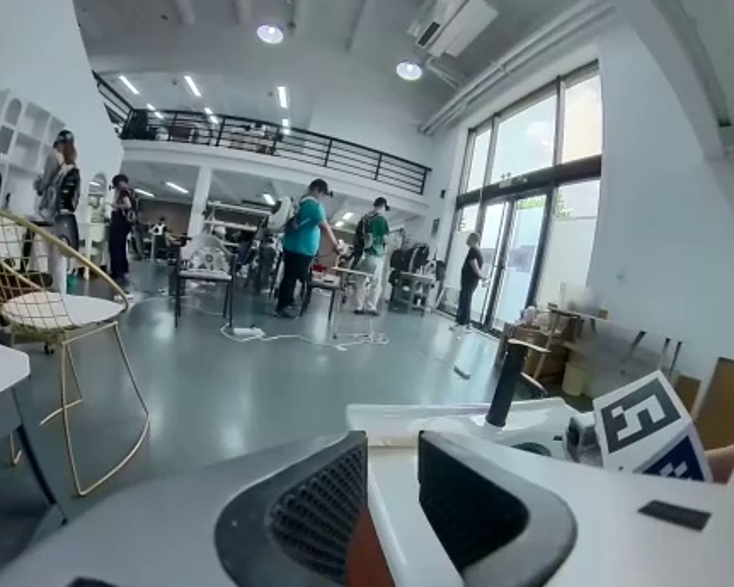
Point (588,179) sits 2372 mm from the camera.
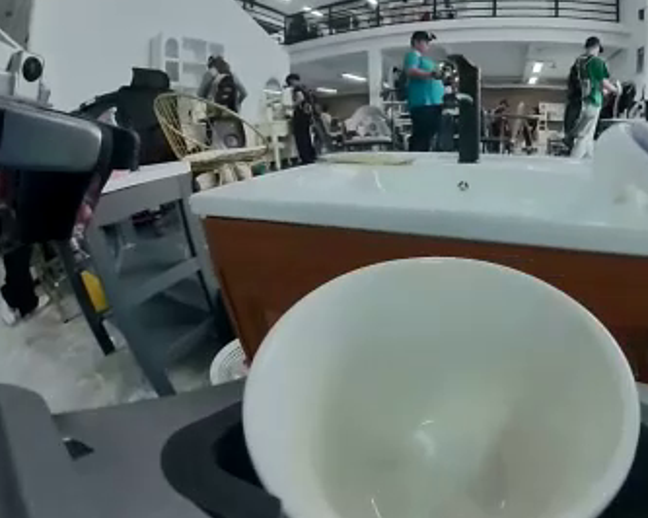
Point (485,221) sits 202 mm from the camera.
